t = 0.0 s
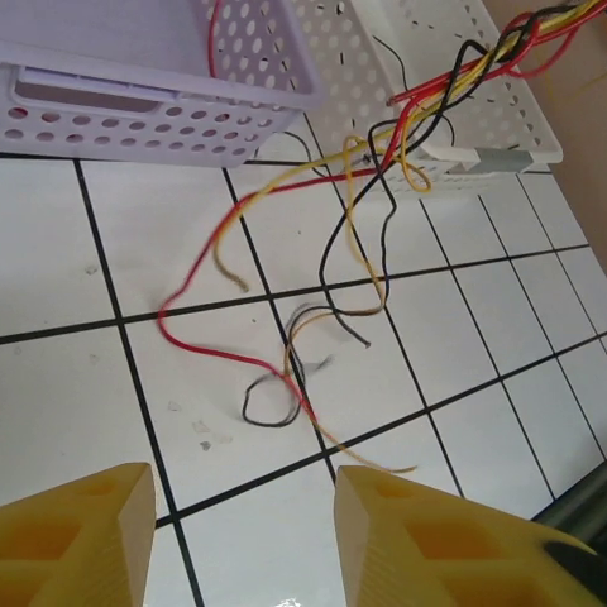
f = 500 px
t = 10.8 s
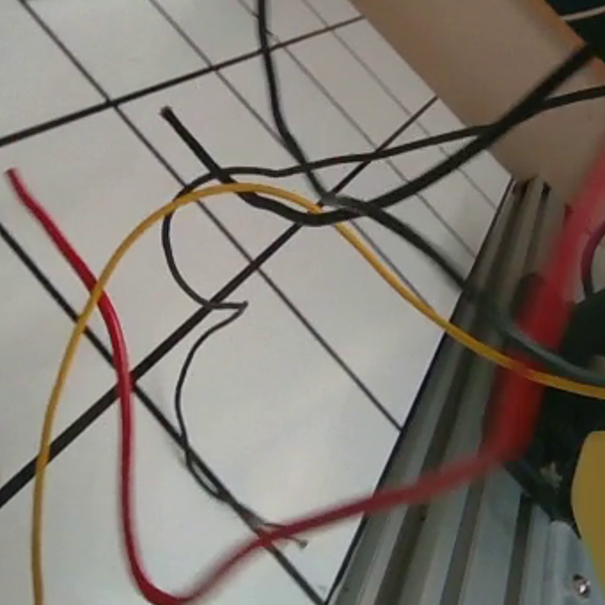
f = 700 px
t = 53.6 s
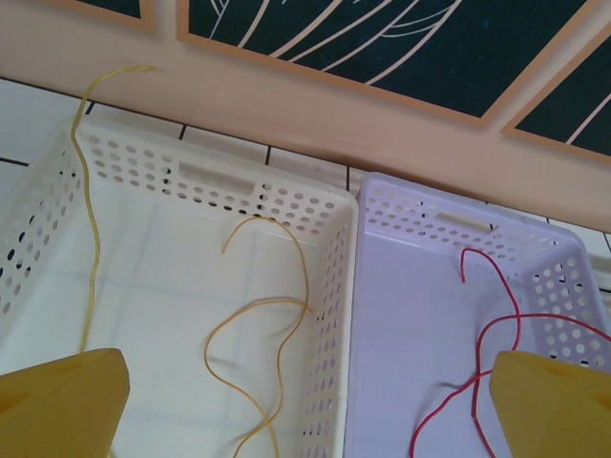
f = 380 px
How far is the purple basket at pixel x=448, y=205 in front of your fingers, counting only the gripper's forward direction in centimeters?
27.8 centimetres
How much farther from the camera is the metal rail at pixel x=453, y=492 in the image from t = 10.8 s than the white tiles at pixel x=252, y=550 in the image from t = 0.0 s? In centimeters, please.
5.9 centimetres
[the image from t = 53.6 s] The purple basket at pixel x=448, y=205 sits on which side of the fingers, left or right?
Right
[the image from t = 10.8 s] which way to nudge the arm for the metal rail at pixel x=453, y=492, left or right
Right
